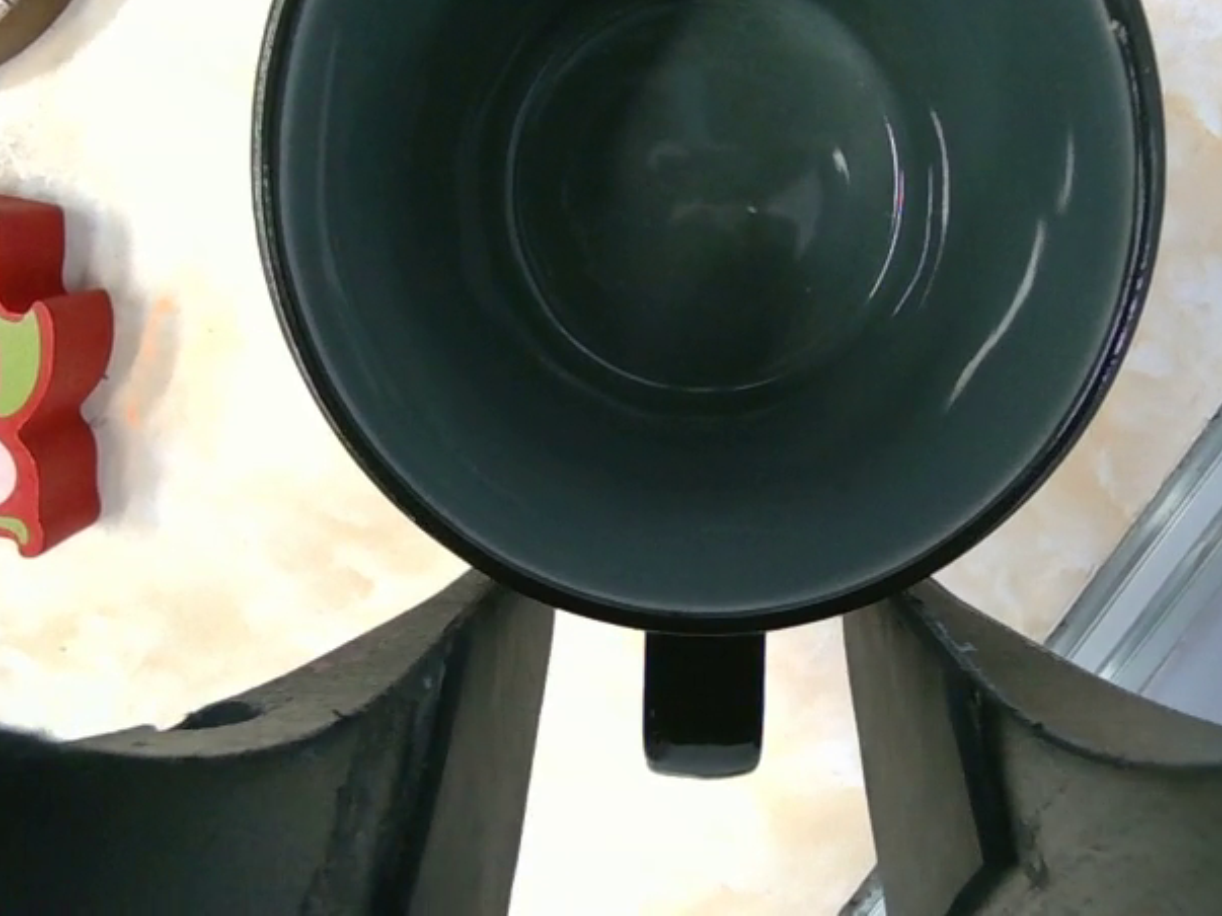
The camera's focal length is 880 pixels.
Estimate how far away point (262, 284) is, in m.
0.181
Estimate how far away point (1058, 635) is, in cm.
21.0
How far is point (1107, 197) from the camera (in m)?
0.095
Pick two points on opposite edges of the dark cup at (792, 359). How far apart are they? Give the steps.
Physical size ≈ 8.7 cm
Opposite edges: (298, 359), (1117, 359)
Size in the image = 1117 - 298 = 819 px
